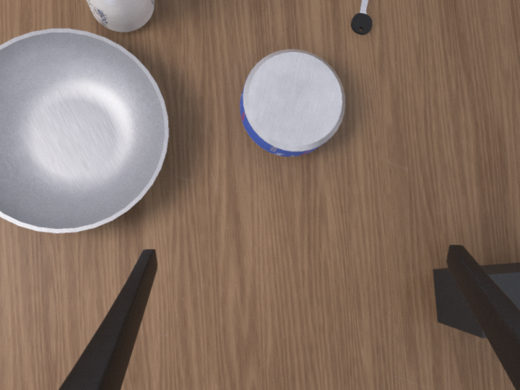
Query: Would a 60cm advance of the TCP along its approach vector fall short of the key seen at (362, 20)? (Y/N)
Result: N
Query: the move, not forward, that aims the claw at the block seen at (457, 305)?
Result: 14.9cm right, 18.1cm down
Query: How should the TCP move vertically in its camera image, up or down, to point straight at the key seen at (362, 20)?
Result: up
